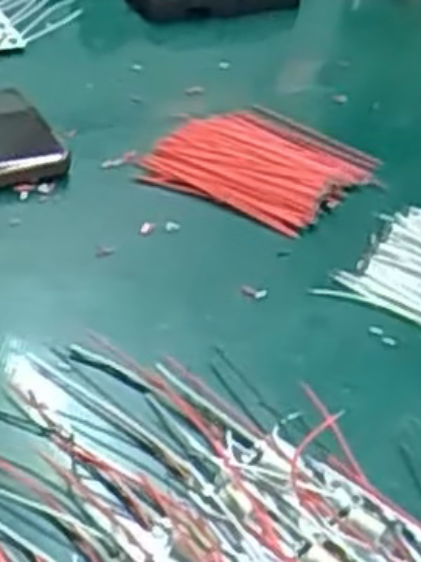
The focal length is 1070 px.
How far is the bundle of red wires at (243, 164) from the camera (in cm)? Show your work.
Edges: (138, 178), (377, 161)
Physical size ≈ 11.5 cm
Size in pixels = √((377 − 138)² + (178 − 161)²) = 240 px
Depth = focal length × physical size / size in pixels = 1070 × 11.5 / 240 = 51.3 cm
